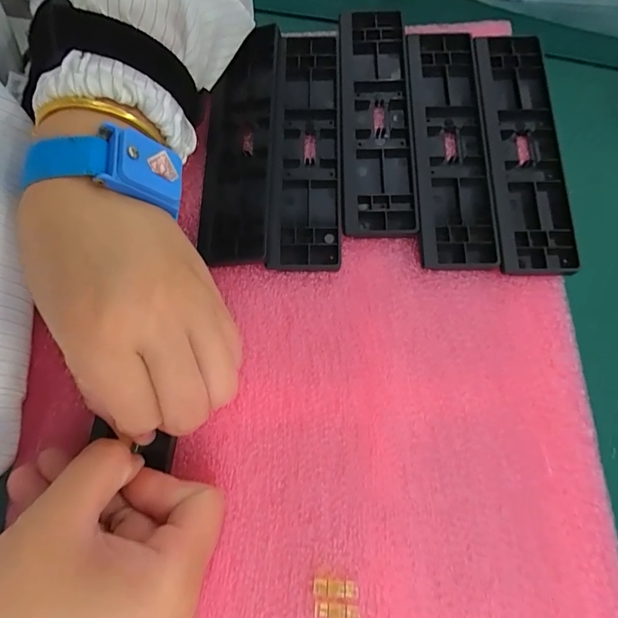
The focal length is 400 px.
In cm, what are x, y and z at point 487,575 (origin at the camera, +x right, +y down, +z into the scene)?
(8.3, 12.5, 18.5)

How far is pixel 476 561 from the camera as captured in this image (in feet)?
0.614

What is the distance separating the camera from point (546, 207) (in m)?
0.236

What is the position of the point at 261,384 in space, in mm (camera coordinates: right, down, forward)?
(-25, 40, 210)

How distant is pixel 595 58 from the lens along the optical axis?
284 millimetres

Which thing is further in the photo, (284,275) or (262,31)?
(262,31)

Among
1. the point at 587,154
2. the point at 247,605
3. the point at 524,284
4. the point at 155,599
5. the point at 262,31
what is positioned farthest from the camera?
the point at 587,154

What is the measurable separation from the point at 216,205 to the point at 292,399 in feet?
0.394

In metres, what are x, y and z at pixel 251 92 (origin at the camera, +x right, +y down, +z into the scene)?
(-0.036, -0.136, 0.249)

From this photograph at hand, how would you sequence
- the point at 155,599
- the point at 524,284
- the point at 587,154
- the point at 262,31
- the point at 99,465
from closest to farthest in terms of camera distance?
the point at 155,599 < the point at 99,465 < the point at 524,284 < the point at 262,31 < the point at 587,154

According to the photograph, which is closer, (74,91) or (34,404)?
(74,91)

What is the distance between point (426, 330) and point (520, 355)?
0.050 metres

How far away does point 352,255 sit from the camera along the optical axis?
22.7 cm

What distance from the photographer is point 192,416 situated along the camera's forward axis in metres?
0.165

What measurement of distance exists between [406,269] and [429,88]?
0.129 meters

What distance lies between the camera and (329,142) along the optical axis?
24.9cm

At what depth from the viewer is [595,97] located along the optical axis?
28.4cm

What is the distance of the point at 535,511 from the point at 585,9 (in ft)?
1.083

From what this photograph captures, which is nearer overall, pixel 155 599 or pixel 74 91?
pixel 155 599

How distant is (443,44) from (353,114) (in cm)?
7.7

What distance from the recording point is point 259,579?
0.188m

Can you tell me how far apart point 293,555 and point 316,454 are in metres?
0.047

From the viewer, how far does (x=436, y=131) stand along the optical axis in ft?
0.803
